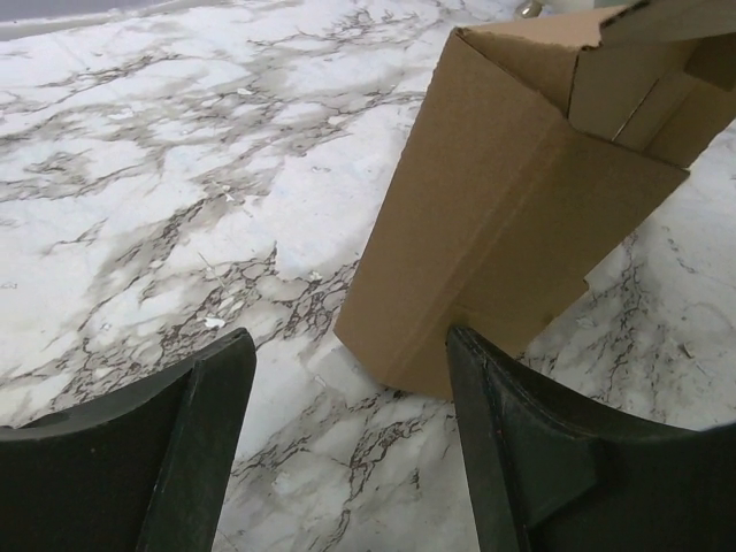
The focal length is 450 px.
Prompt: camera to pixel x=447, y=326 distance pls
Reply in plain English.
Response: From the lens, pixel x=447, y=326 is about 15.2 cm away.

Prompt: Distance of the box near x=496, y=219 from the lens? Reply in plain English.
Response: The box near x=496, y=219 has a depth from the camera of 11.8 cm.

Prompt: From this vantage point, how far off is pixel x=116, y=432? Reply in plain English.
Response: The scene depth at pixel x=116, y=432 is 6.8 cm.

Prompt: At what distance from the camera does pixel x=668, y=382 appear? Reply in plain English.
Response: From the viewpoint of this photo, pixel x=668, y=382 is 22.7 cm away.

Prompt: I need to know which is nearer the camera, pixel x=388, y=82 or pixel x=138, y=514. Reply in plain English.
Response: From the camera's viewpoint, the closer of pixel x=388, y=82 and pixel x=138, y=514 is pixel x=138, y=514.

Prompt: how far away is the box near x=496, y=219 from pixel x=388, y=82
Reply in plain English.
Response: The vector from pixel x=388, y=82 to the box near x=496, y=219 has a length of 29.9 cm.

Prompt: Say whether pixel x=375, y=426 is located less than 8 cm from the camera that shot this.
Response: No

